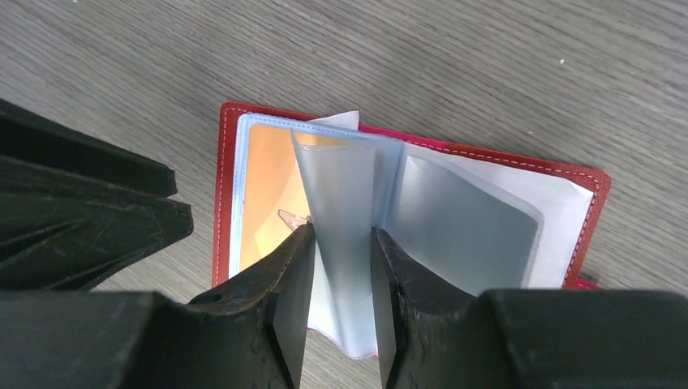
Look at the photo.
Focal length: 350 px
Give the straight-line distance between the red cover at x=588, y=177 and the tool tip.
approximately 9.7 cm

